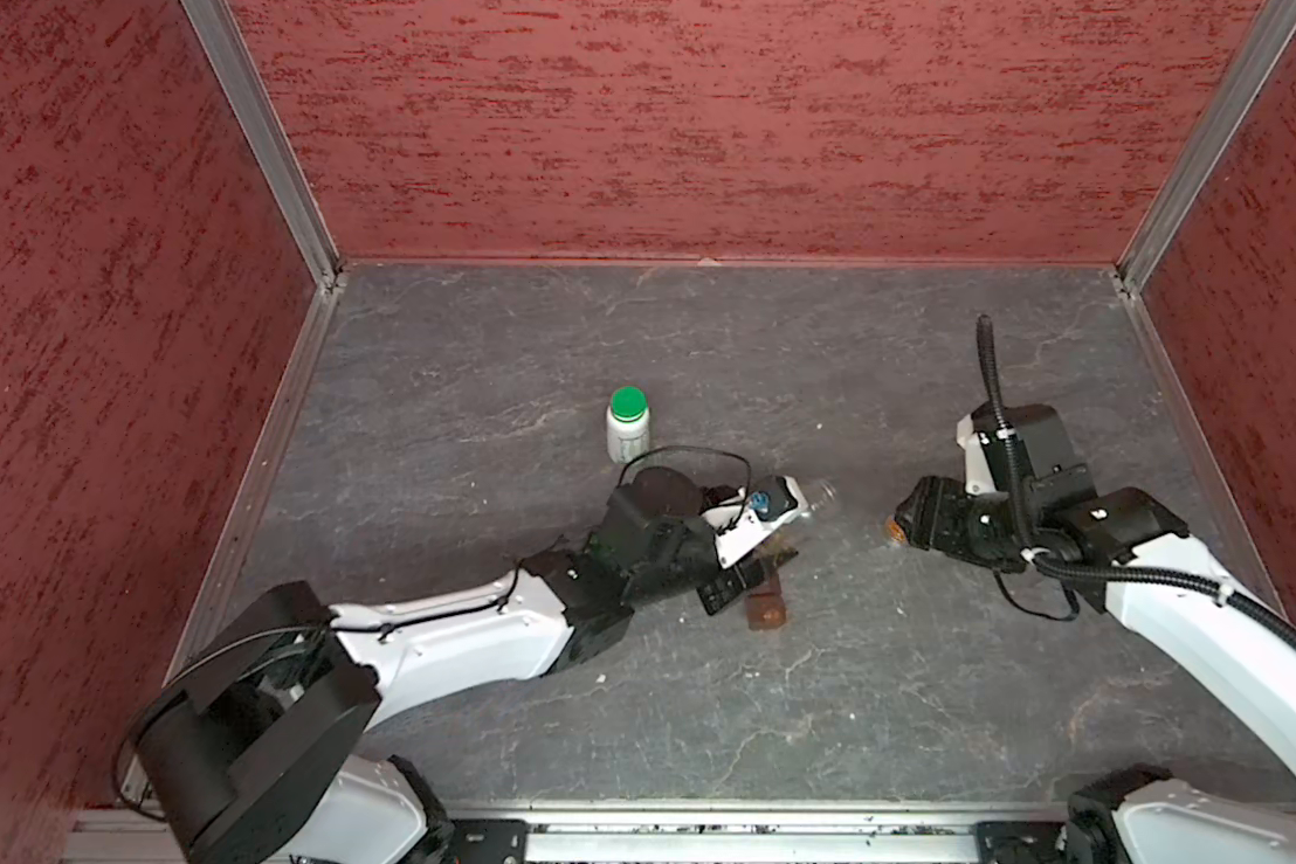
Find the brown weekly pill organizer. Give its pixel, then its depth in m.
(765, 606), 0.901 m
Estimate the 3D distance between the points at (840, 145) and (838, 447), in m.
0.388
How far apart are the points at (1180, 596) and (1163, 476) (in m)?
0.557
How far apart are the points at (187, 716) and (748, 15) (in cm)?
83.0
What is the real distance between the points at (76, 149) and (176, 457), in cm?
34.2
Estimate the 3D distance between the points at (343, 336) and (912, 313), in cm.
79.2
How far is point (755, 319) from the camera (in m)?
1.179
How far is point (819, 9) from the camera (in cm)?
95.0
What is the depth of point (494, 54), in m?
1.001
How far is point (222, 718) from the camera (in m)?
0.457
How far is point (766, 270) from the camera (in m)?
1.239
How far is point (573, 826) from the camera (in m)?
0.796
